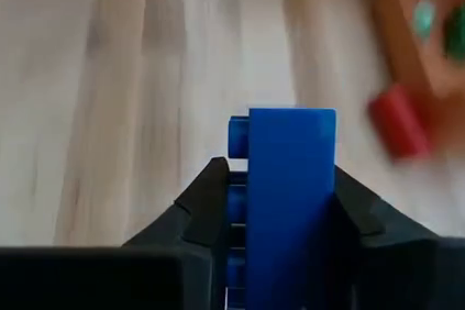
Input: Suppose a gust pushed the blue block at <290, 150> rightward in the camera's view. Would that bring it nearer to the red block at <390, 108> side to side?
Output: Yes
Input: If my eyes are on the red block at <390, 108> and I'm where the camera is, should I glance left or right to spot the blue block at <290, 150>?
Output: Left
